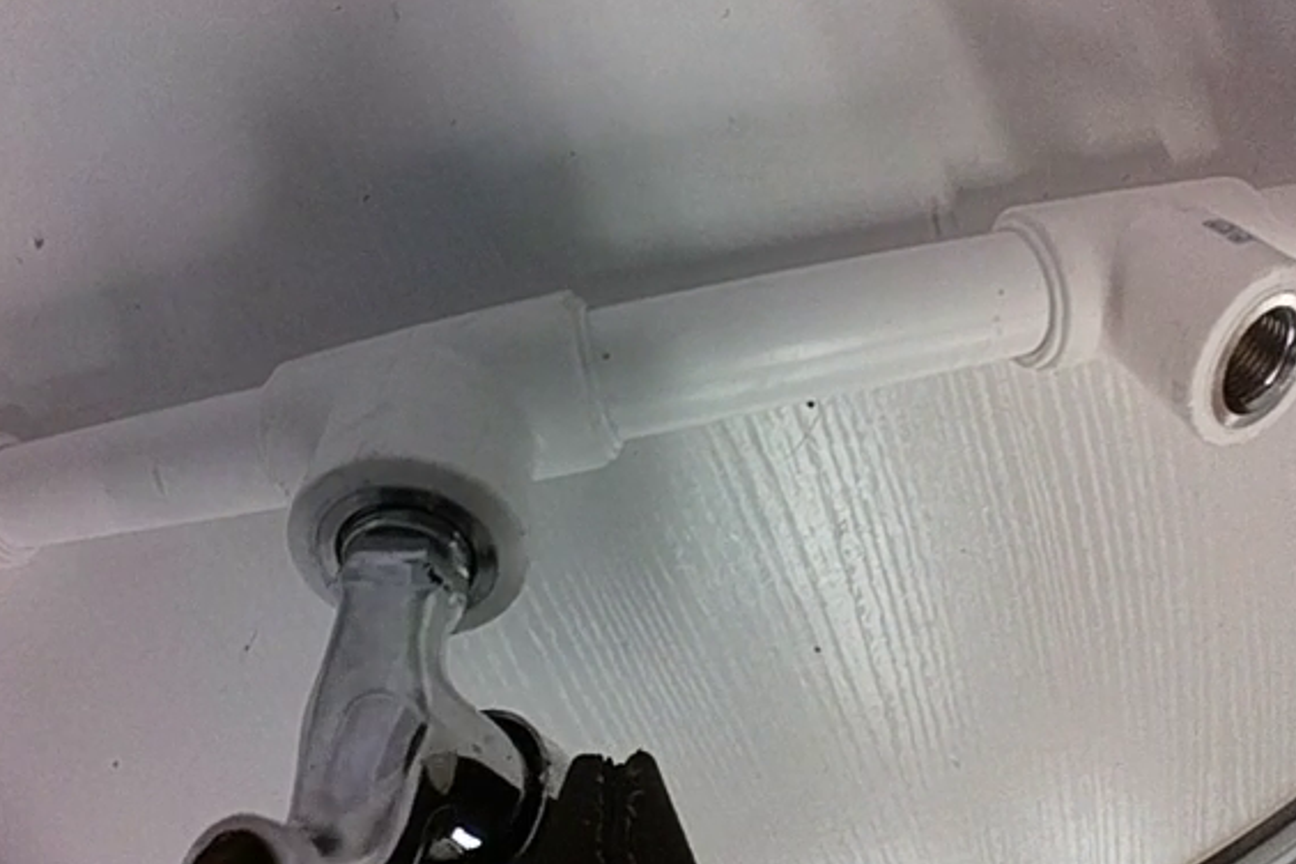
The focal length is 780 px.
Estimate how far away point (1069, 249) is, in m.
0.13
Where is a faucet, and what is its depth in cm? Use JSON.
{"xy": [423, 789], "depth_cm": 8.0}
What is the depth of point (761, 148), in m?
0.15
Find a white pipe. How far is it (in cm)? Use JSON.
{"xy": [711, 352], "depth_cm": 13.6}
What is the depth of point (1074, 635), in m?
0.17
